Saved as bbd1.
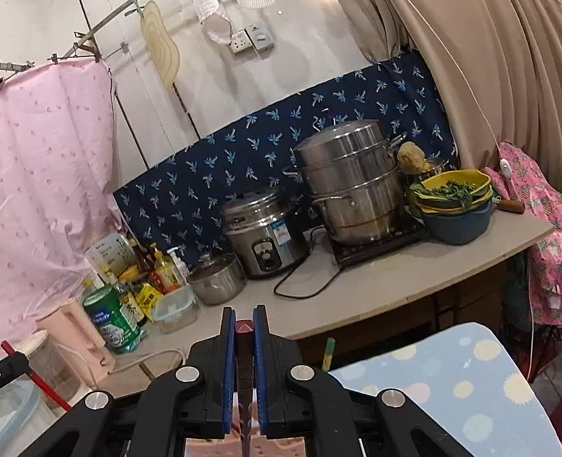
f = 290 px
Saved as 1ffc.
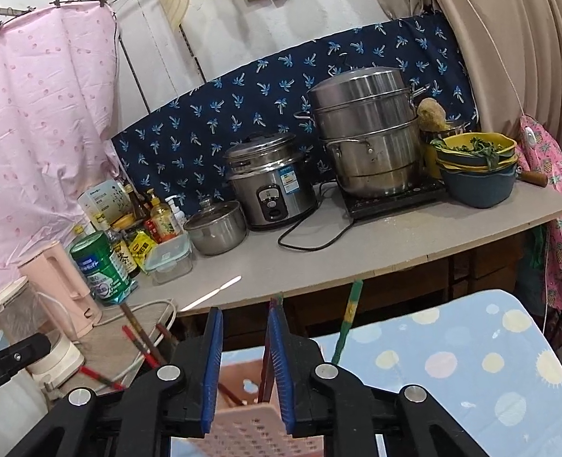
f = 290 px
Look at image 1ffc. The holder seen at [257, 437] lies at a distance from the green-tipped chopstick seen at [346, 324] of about 0.15 m.
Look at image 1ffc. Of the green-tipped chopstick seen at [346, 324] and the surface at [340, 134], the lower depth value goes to the green-tipped chopstick seen at [346, 324].
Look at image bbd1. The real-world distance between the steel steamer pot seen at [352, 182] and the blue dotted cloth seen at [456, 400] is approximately 0.57 m.
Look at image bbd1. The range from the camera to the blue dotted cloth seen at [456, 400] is 0.33 m.
